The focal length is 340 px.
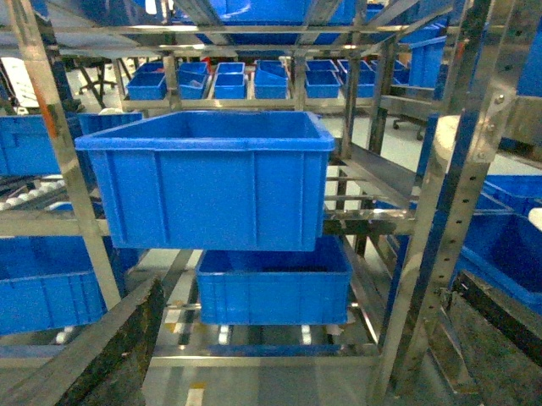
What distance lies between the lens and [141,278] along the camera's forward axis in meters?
1.384

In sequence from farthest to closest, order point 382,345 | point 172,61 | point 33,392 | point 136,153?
point 172,61, point 382,345, point 136,153, point 33,392

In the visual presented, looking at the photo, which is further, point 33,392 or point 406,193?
point 406,193

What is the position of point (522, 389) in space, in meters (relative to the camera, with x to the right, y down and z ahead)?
(0.054, 0.040, 0.076)

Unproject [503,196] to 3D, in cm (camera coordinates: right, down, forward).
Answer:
(87.4, -5.8, 132.8)

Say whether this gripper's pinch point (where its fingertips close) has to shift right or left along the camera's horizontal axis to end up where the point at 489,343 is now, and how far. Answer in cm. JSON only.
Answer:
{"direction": "right", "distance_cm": 4.4}

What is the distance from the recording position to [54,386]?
6.2 centimetres

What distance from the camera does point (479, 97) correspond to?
1.971ft

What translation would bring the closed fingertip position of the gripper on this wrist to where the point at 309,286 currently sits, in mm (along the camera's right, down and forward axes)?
(74, 180, 827)

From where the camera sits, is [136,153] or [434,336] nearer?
[136,153]

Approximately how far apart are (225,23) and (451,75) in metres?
0.571

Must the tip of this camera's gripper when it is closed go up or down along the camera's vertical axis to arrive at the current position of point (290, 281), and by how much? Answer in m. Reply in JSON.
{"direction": "down", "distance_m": 0.165}

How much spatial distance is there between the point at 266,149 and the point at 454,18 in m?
0.372

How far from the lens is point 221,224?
505 millimetres

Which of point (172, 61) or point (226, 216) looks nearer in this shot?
point (226, 216)

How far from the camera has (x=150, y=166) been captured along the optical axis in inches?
18.40

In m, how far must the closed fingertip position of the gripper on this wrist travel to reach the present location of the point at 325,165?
0.400

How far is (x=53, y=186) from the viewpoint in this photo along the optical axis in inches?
33.82

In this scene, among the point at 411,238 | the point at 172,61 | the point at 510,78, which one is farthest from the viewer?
the point at 172,61

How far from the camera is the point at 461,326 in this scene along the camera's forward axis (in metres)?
0.098

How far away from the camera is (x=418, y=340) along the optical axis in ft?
2.979

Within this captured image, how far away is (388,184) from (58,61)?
0.765 metres

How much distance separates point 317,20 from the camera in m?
0.703

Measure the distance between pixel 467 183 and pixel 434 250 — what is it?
173 millimetres

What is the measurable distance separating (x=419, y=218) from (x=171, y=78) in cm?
95.3

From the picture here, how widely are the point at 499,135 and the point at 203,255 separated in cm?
78.0

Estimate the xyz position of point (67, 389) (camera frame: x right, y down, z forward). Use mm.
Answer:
(-38, 32, 61)
